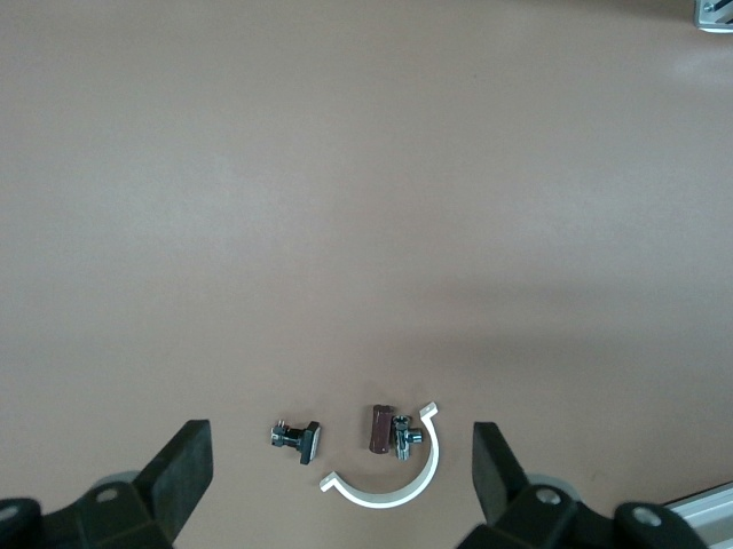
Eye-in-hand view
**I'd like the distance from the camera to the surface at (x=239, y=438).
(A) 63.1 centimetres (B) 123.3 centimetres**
A

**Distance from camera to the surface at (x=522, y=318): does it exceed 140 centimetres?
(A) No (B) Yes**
A

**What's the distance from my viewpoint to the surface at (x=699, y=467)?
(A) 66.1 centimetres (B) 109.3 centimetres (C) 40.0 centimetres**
A

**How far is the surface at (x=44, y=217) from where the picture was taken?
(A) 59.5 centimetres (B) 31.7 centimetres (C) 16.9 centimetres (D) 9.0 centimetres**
A

